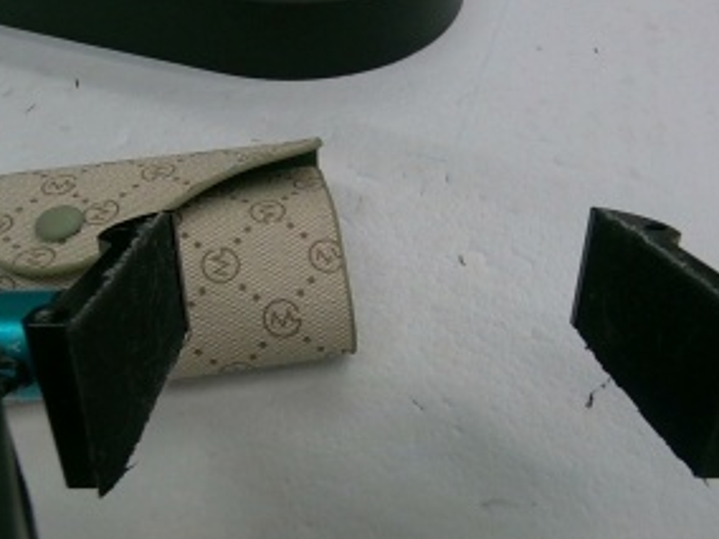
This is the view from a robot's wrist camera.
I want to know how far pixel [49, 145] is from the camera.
7 in

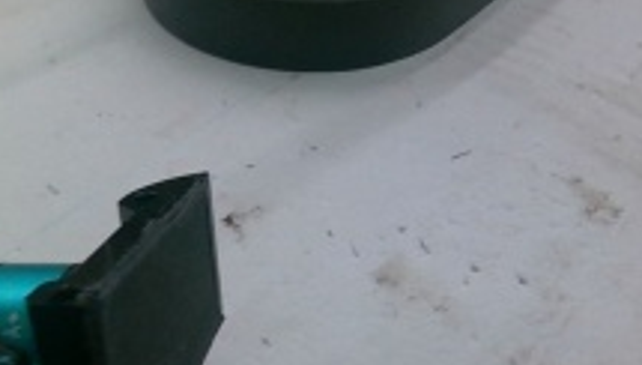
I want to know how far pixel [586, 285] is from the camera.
7 in

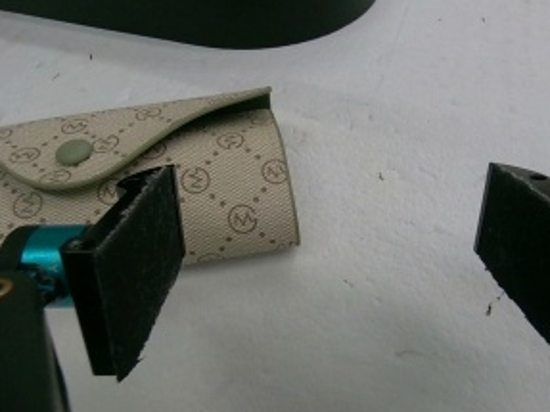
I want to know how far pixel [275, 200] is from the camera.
5 in

